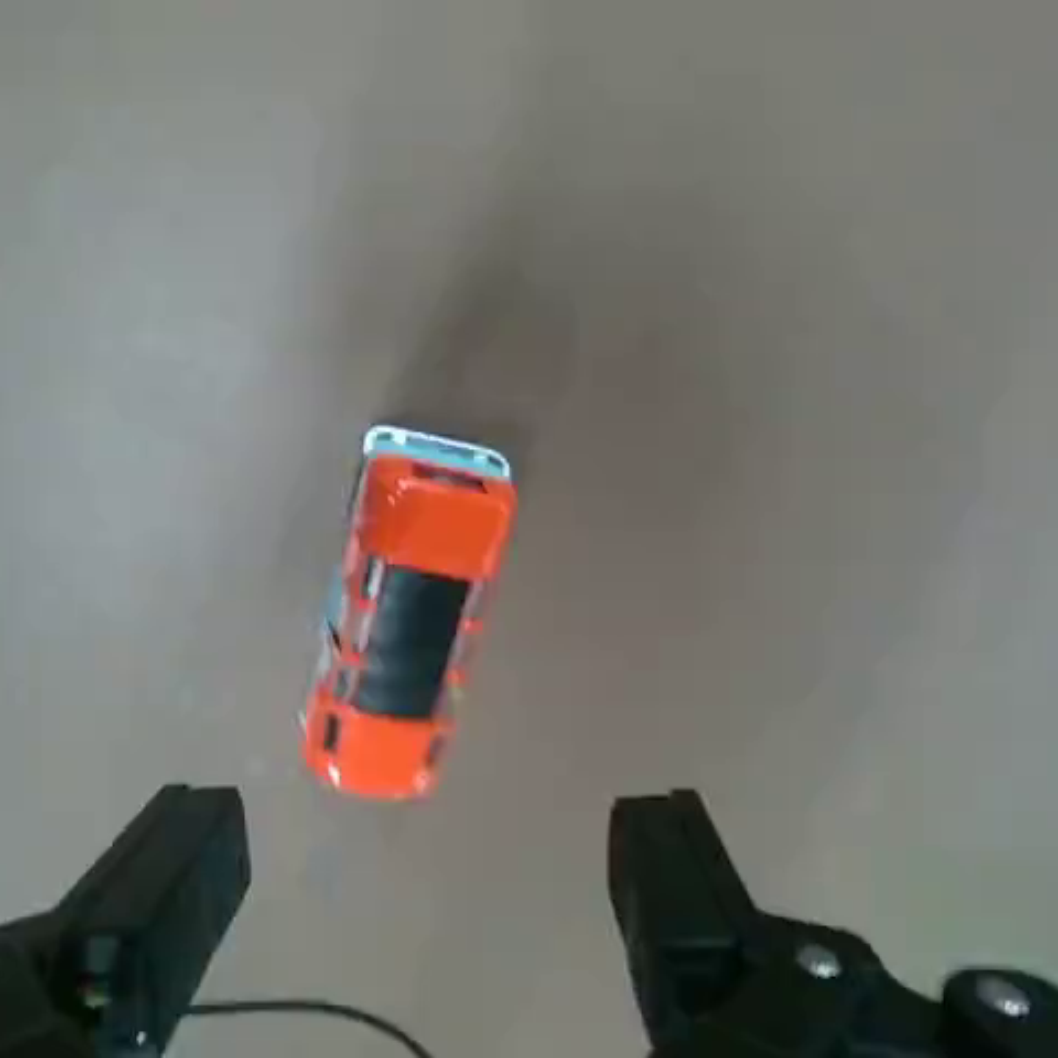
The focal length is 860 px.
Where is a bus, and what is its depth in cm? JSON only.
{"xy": [408, 613], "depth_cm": 26.5}
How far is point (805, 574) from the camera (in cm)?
34.0
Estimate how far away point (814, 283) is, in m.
0.306
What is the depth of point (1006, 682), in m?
0.372
